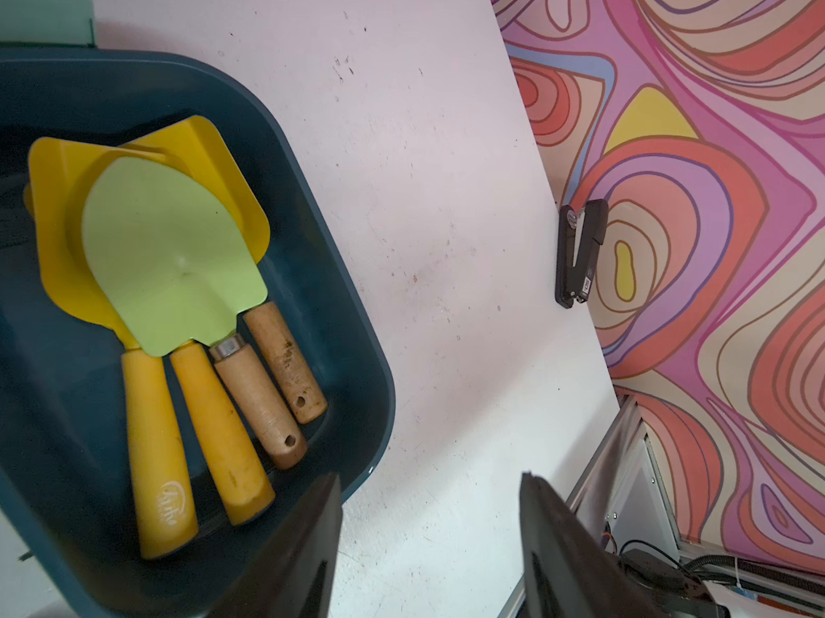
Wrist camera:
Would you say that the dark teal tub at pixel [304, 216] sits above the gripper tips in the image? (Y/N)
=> Y
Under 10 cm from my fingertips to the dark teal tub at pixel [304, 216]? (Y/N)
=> N
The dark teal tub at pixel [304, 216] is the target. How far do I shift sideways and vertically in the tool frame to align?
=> left by 7.8 cm / up by 3.0 cm
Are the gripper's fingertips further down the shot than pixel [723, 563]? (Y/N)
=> N
